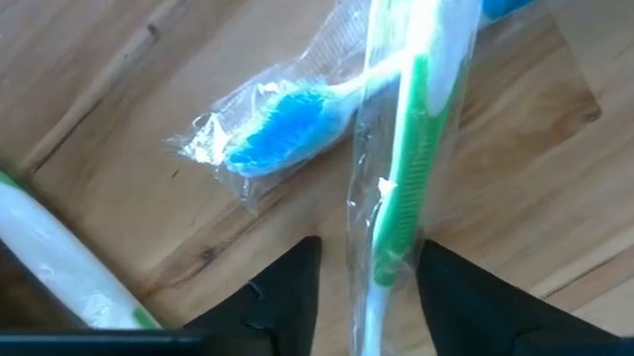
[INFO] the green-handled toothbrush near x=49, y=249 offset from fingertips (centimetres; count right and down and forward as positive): [-8.3, -0.9, -1.3]
